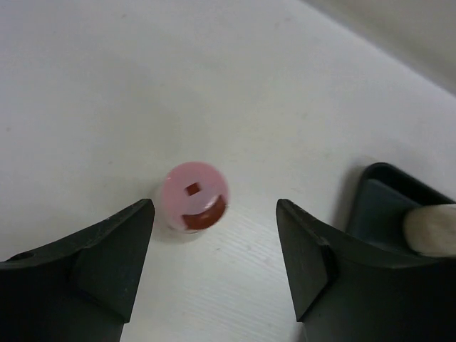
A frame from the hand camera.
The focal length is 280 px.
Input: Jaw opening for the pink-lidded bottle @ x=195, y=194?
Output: 2 in
